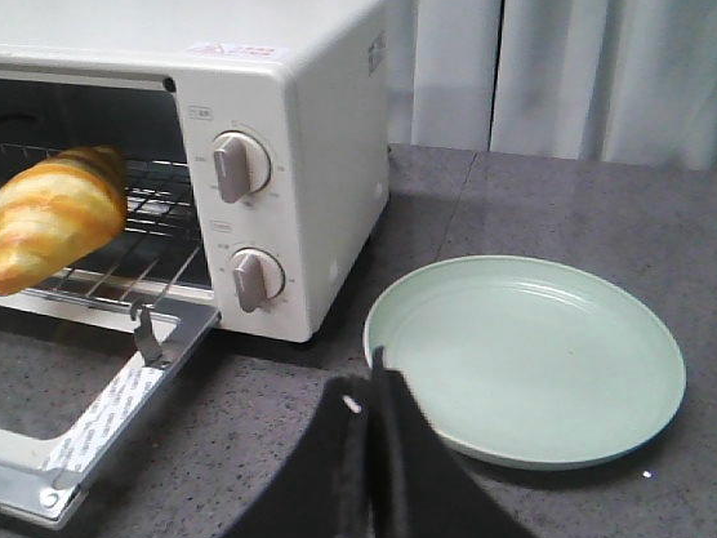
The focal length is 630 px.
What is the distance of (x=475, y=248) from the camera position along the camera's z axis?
21.79 inches

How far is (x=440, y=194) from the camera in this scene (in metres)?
0.639

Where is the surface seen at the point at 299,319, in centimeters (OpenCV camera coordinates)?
(-3.7, 3.2, 40.1)

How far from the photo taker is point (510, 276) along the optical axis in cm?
48.6

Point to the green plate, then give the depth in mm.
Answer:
[526, 358], 428 mm

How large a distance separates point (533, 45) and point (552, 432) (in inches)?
16.93

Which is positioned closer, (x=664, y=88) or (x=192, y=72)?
(x=192, y=72)

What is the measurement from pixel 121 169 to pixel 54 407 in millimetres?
168

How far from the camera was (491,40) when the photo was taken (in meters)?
0.658

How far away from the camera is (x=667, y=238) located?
56.0 centimetres

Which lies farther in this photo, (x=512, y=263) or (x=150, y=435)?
(x=512, y=263)

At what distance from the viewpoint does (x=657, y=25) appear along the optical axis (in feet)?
1.987

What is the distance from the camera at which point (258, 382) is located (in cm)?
42.0

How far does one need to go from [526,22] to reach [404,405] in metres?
0.622

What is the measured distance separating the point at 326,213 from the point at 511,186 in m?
0.308

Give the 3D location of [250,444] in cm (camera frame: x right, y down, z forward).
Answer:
(-6.3, 10.3, 37.9)

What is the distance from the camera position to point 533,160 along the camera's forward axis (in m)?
0.701
